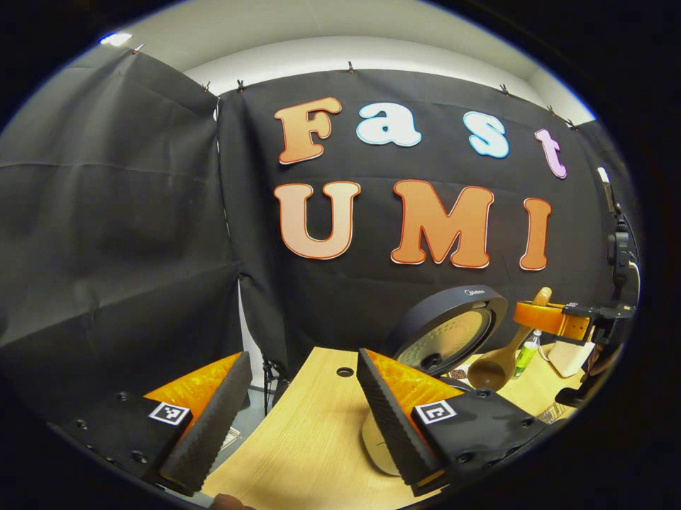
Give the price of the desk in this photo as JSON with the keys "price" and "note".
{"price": null, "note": "The price can't be told from the photo."}
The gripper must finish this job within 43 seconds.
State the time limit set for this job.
The time limit for this job is 43 seconds.
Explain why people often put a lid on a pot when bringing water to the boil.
A lid keeps heat and steam in, so the water boils sooner and less energy is used.
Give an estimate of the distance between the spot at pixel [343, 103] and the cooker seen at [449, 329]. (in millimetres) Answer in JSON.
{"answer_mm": 916}
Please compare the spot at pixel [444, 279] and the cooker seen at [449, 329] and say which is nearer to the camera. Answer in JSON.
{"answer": "cooker seen at [449, 329]"}
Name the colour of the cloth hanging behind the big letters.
Black
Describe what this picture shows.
A fisheye view shows a gripper's two jaws in front of a light wooden desk with an open-lidded appliance, a second gripper holding a wooden spoon, and a dark cloth backdrop with large letters reading "Fast UMI".
